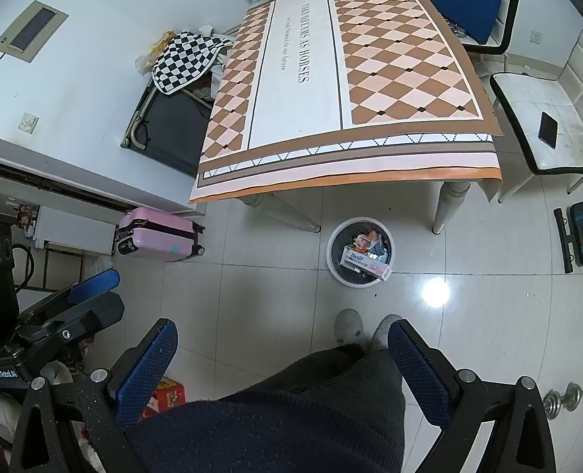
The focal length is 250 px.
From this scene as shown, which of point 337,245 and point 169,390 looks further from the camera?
point 169,390

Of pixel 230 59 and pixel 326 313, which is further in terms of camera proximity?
pixel 326 313

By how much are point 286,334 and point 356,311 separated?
36.5cm

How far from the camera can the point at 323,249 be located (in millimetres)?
1189

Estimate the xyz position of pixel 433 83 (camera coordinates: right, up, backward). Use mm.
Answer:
(293, 316, -391)

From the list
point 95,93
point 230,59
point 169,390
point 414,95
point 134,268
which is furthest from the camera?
point 134,268

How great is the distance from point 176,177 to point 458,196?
1406 mm

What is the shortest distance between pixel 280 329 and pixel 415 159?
1.035 metres

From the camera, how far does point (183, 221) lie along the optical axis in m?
1.433

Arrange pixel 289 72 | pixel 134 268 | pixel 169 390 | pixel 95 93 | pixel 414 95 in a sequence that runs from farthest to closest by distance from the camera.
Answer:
pixel 134 268, pixel 169 390, pixel 95 93, pixel 289 72, pixel 414 95

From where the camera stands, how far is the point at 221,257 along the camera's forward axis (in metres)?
1.446

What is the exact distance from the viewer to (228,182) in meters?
0.570

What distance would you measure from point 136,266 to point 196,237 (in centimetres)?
81.7

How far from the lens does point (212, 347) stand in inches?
53.09

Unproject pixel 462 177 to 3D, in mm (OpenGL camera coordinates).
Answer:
(290, 103, -351)

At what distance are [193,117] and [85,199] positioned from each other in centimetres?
135.4

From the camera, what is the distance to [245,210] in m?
1.441

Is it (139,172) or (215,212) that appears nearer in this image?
(139,172)

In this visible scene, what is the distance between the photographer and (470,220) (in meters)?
0.914

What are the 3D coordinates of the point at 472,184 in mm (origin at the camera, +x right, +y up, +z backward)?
(831, 249, -931)

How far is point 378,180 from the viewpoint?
0.416 metres

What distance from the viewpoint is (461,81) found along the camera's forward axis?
14.29 inches

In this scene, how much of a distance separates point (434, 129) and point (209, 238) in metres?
1.391
